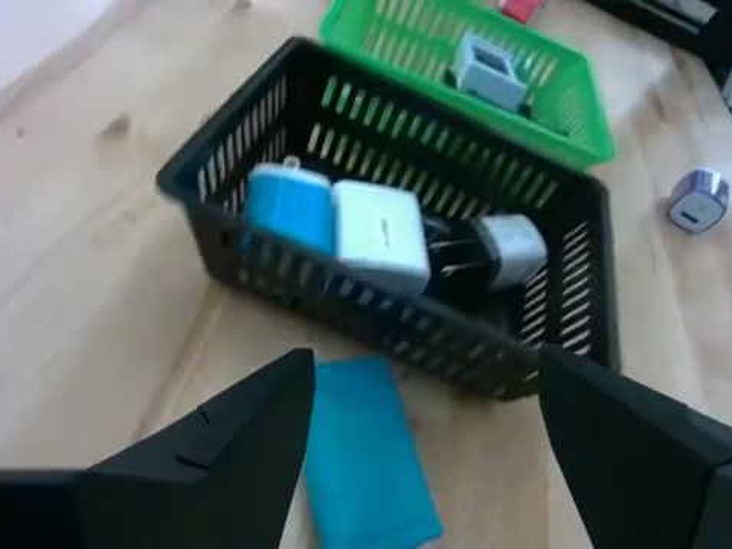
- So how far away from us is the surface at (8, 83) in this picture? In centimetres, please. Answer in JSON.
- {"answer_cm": 21.8}
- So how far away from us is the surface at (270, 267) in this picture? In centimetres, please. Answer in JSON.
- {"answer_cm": 16.2}
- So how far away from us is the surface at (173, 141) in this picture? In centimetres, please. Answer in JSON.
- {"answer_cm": 22.8}
